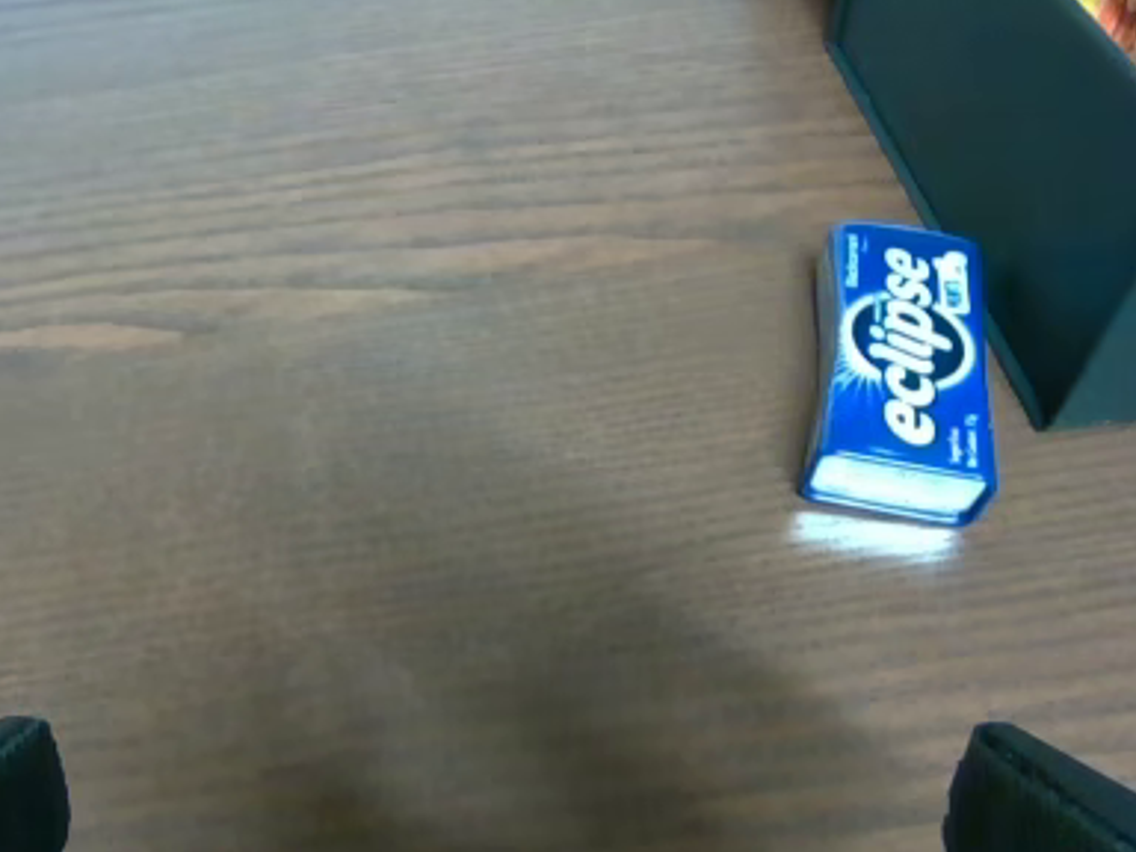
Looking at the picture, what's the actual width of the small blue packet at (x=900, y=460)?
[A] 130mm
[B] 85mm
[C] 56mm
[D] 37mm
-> D
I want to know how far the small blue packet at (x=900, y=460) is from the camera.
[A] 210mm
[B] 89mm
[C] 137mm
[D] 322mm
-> A
